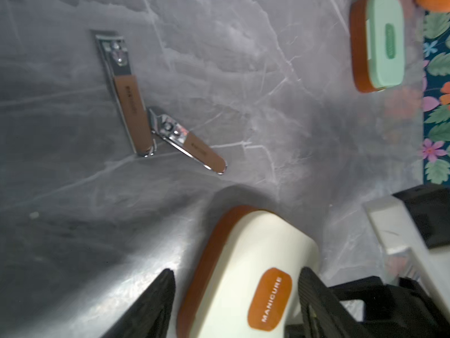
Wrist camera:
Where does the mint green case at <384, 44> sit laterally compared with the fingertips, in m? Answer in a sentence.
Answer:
For the fingers to line up with the mint green case at <384, 44>, the hand should shift 0.19 m to the right.
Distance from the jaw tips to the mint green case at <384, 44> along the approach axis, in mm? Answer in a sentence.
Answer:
To be level with the mint green case at <384, 44>, the gripper must still advance 225 mm.
